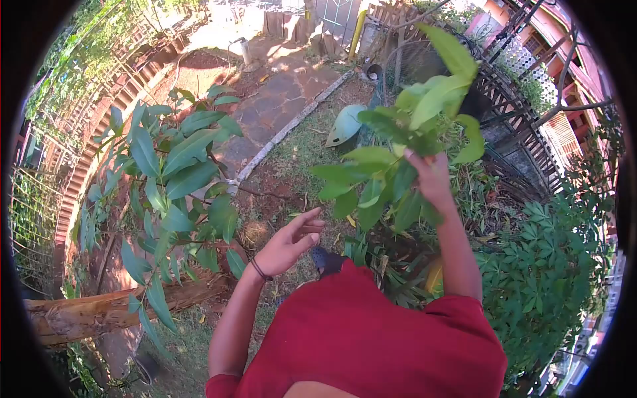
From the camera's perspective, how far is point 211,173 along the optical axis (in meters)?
0.400

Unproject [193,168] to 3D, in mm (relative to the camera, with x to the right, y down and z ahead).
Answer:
(-280, -79, 376)

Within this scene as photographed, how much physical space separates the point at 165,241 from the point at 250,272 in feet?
0.709

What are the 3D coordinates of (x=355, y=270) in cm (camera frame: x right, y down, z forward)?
(10.4, 20.1, 58.9)

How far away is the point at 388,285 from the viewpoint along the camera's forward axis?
133.0 centimetres

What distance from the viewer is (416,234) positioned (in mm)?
1216

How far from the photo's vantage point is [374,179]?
46.4 centimetres

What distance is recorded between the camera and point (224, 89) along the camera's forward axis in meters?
0.646

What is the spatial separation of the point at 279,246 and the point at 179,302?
909mm

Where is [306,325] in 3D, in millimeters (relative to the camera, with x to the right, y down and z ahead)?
(-24, 194, 284)

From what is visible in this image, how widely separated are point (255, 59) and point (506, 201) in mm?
3381

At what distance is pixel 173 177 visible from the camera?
350mm

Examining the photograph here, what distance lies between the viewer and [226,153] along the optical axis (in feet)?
5.530

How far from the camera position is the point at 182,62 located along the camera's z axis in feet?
6.571

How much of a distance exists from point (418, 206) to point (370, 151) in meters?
0.187

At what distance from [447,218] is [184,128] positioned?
82.7cm

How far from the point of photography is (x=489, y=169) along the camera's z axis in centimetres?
163.2

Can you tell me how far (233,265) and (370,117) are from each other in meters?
0.485
